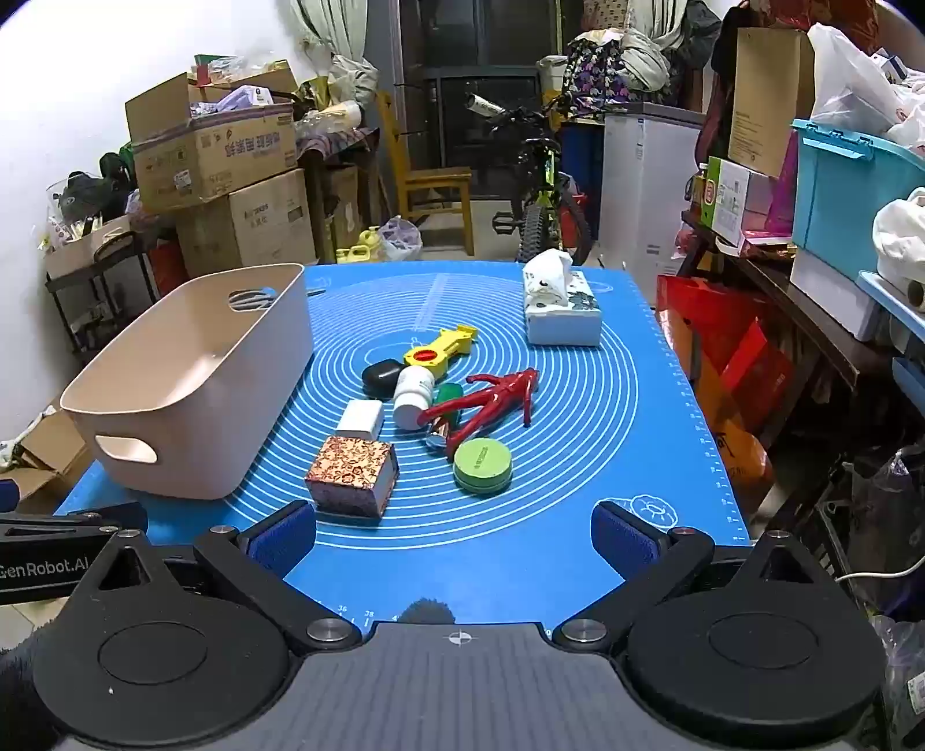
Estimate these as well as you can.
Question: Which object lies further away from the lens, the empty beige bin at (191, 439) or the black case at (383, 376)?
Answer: black case

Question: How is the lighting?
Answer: The room is brightly lit, with a darker area beyond the doorway at the back.

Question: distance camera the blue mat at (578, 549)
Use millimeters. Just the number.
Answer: 299

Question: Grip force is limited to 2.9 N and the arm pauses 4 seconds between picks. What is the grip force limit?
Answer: 2.9 N

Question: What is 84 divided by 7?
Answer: 12

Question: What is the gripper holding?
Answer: Nothing

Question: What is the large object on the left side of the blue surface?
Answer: A beige plastic bin

